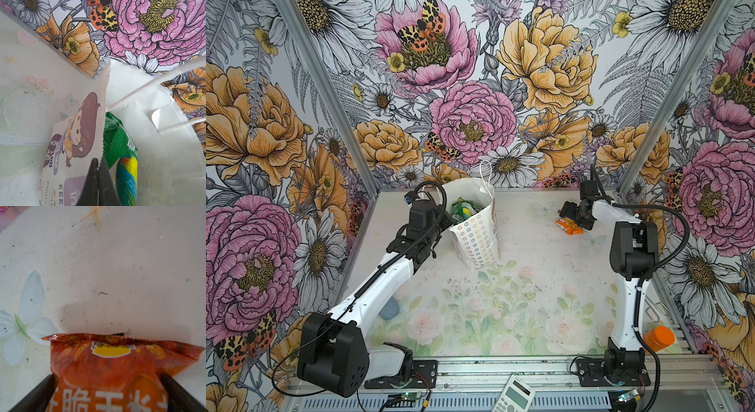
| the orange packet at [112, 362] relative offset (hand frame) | 0.4 cm to the right, then 3.1 cm up, then 1.0 cm back |
